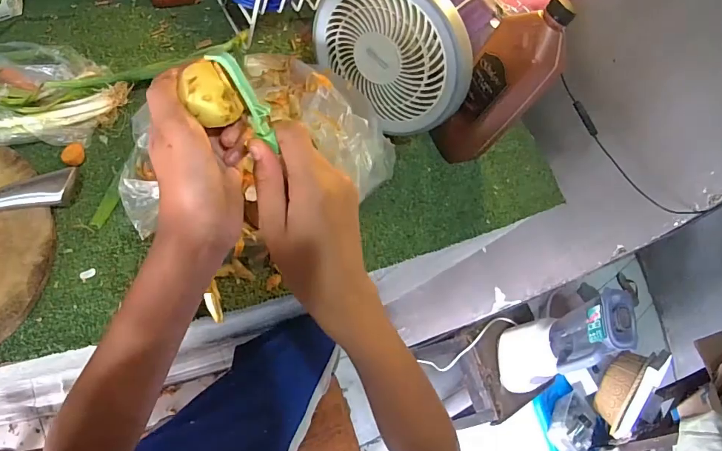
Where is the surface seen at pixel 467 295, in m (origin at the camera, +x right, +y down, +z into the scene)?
(0.258, 0.161, 1.051)

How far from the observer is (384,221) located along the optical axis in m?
0.519

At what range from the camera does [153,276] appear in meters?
0.258

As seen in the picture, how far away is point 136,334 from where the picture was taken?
25.9cm

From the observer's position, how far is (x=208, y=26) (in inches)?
21.23

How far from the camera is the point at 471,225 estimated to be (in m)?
0.568

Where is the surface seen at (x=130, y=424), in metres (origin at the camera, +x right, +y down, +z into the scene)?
(-0.160, 0.148, 0.277)

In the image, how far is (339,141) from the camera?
0.426 metres

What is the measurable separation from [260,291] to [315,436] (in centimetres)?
81.3

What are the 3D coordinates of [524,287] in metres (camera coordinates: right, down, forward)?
(0.347, 0.122, 0.899)

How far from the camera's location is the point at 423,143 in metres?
0.594

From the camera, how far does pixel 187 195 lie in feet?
0.844

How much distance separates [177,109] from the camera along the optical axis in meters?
0.257
